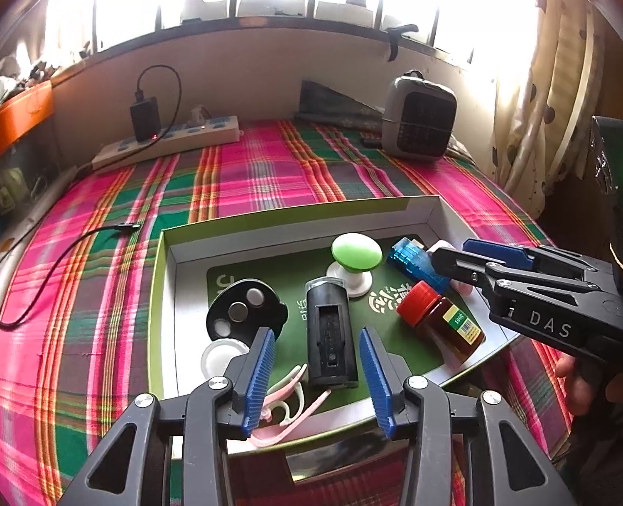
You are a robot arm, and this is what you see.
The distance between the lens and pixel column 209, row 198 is 24.7 cm.
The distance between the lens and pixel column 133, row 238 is 19.9 cm.
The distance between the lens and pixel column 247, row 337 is 13.1 cm.
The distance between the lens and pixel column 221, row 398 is 6.8 cm.
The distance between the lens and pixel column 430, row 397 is 6.4 cm.
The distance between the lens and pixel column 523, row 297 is 7.6 cm.
